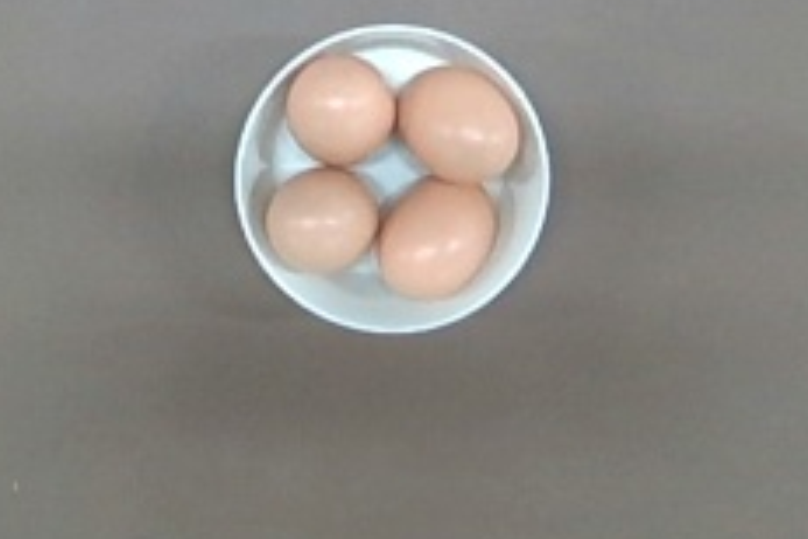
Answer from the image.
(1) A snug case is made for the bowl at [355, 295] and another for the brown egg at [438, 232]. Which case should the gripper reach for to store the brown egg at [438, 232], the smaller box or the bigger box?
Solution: the smaller box
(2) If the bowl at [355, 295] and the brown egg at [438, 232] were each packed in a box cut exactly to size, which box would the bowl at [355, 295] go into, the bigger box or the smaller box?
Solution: the bigger box
